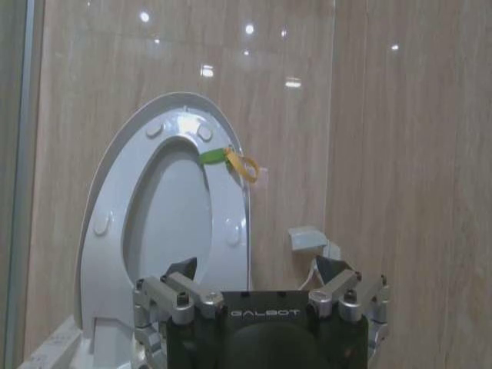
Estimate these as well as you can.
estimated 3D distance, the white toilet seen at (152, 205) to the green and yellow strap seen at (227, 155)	21.9 cm
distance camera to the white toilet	62.9 cm
